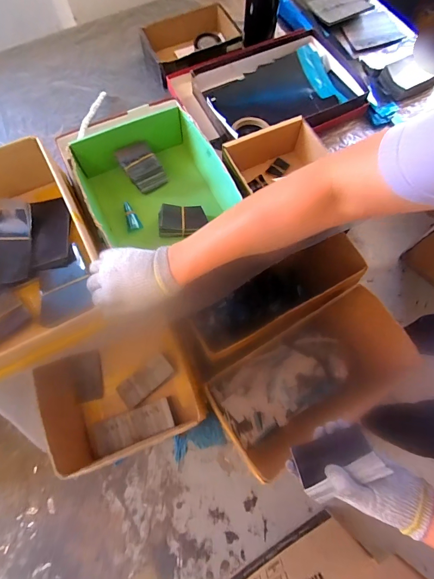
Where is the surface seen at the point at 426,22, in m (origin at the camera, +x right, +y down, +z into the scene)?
(1.130, -1.441, 1.731)

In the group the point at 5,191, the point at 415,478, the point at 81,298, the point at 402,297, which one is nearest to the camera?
the point at 415,478

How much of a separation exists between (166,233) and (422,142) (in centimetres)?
44.7

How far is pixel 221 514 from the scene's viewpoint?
1.14 metres

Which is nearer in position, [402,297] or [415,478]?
[415,478]

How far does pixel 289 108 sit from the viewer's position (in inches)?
29.69

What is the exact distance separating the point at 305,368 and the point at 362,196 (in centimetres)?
98.7

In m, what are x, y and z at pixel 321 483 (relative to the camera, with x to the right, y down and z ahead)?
(0.134, 0.249, 0.411)

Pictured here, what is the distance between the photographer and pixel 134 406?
0.88 m

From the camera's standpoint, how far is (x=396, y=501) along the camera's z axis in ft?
1.26

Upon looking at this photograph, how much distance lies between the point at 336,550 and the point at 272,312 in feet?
2.50

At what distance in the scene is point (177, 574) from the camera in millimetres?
1086

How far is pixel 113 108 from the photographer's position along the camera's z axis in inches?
30.57

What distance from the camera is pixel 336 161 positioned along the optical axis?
348mm

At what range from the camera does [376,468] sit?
39.5 centimetres

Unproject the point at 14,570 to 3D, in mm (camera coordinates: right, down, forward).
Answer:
(-678, 943, 1076)

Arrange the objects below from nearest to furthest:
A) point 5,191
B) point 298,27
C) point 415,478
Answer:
point 415,478 < point 5,191 < point 298,27

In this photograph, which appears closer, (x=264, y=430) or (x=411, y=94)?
(x=411, y=94)

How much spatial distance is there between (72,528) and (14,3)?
175.0cm

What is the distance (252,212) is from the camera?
394mm

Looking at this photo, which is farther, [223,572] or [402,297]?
[402,297]

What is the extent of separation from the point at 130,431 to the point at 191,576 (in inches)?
25.63

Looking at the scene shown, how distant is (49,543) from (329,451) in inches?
46.85
